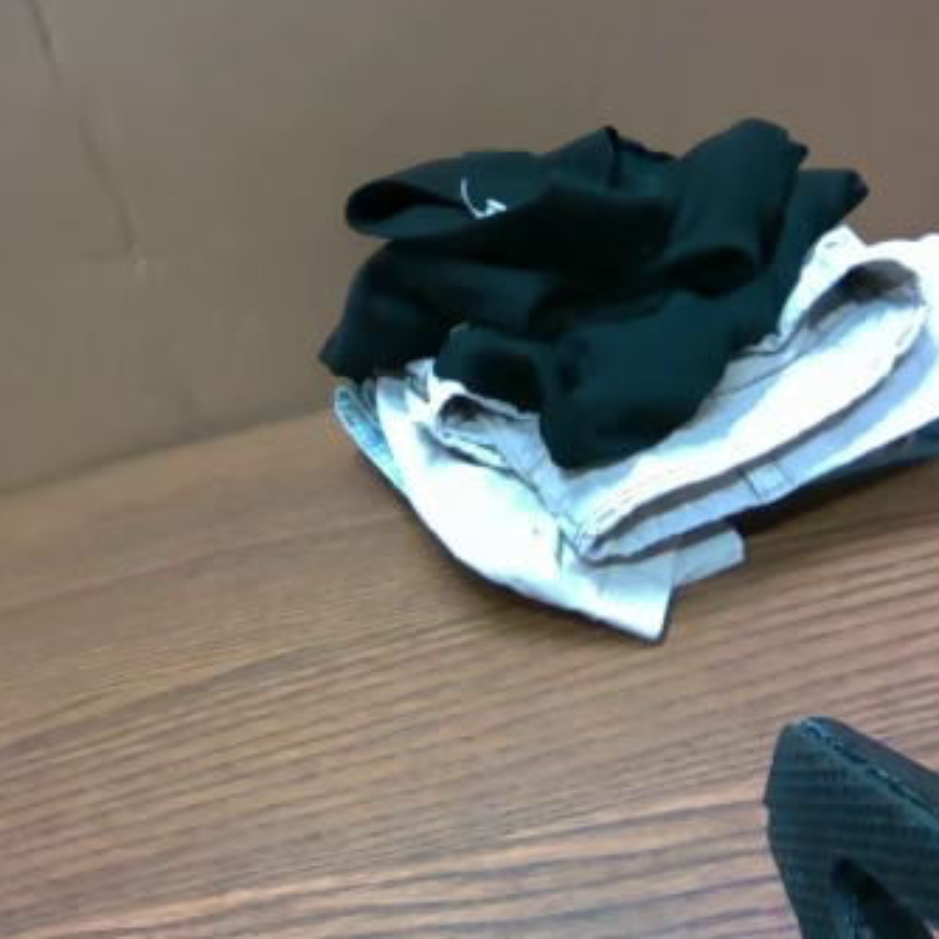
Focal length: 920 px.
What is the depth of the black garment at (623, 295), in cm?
42.4
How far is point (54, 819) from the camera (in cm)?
35.7
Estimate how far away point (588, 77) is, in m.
0.56
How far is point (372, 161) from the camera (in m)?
0.57
